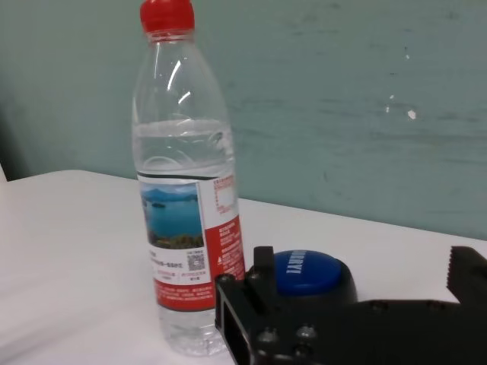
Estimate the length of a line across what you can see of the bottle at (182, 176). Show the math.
Actual size ~ 5.9 cm
Edge pixels: (139, 181), (233, 172)
Apparent size = sqrt((233 - 139)**2 + (181 - 172)**2) = 94 px
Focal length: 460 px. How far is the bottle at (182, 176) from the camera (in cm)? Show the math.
Distance = focal length * actual size / apparent size = 460 * 5.9 / 94 = 28.9 cm
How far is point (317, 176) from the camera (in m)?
0.575
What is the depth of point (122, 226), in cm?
58.4
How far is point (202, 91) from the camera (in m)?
0.280
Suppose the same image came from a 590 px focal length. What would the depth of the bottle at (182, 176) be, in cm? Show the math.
Distance = focal length * actual size / apparent size = 590 * 5.9 / 94 = 37.0 cm
